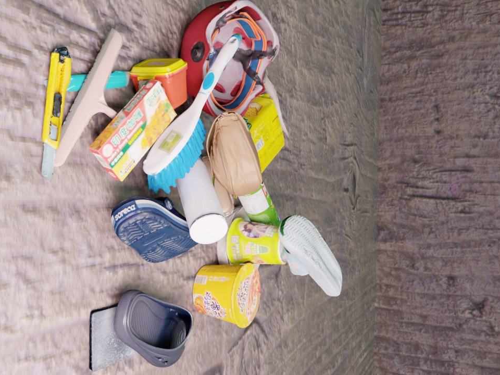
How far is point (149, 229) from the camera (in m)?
0.797
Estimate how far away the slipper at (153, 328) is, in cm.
86.6
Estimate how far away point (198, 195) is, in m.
0.849
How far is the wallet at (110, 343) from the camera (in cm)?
82.0
